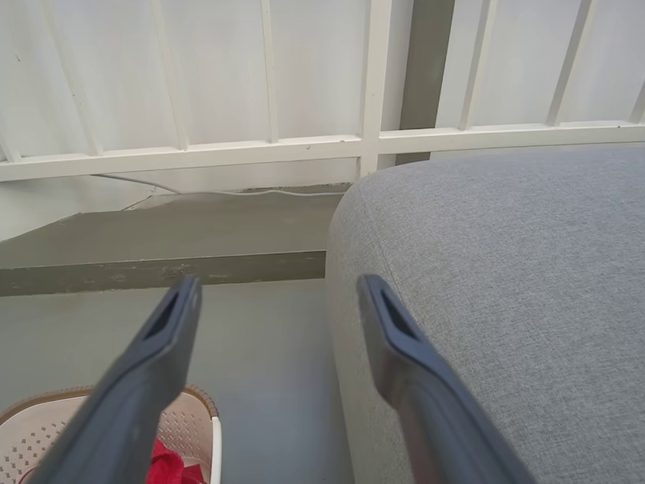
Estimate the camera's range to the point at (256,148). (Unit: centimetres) 83.1 centimetres.
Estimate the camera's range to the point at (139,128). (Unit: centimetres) 92.8 centimetres.
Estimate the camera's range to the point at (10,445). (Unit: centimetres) 40.8 centimetres.
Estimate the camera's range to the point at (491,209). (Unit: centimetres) 40.8 centimetres.
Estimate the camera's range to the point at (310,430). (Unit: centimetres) 56.2 centimetres.
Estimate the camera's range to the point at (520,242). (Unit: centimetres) 35.8 centimetres.
